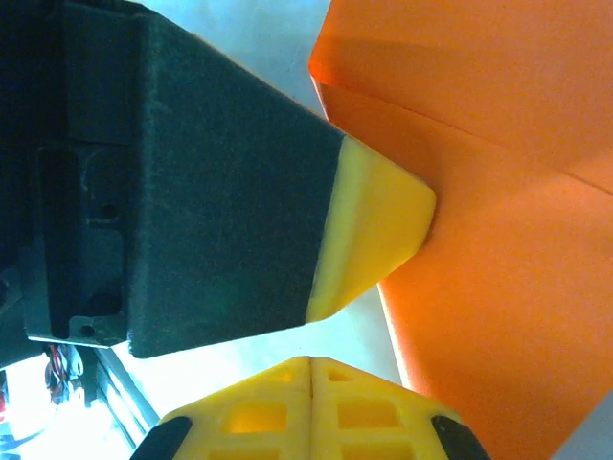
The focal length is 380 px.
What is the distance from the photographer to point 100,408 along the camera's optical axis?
0.315 meters

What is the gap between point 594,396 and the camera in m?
0.076

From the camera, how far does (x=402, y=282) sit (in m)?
0.101

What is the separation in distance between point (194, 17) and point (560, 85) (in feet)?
0.416

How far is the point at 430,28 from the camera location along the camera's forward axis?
0.280 feet

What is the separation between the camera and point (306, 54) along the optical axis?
0.360 feet

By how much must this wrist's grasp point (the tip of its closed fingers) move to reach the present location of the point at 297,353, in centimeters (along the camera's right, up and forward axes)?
(-0.4, -0.8, 4.3)

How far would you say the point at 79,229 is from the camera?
6.8 cm

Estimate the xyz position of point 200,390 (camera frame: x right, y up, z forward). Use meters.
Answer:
(-0.054, -0.080, 0.192)

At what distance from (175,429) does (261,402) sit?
0.017 meters

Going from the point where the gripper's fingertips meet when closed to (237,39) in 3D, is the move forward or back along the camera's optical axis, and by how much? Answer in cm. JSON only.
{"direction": "forward", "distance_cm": 3.5}

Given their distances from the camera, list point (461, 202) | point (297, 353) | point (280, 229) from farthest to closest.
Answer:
point (297, 353)
point (461, 202)
point (280, 229)

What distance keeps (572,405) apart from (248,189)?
81 millimetres

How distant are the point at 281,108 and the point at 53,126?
0.038 metres

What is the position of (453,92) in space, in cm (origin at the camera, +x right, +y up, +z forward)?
(3.3, 3.2, 8.4)

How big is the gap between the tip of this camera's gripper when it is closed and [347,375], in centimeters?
1.6

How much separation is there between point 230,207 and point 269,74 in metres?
0.076

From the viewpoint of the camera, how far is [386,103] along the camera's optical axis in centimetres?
9.6

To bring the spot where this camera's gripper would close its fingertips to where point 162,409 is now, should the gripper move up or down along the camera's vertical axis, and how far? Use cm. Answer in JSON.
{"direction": "down", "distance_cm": 7.3}

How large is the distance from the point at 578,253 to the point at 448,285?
2.8 centimetres

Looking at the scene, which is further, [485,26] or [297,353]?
[297,353]

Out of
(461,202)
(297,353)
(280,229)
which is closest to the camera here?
(280,229)

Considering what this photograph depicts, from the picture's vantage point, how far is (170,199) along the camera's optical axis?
0.059 m

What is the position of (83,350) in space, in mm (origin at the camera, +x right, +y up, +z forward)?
(-182, -95, 305)

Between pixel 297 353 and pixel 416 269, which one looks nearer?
pixel 416 269

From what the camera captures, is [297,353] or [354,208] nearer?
[354,208]

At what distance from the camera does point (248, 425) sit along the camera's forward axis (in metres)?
0.072
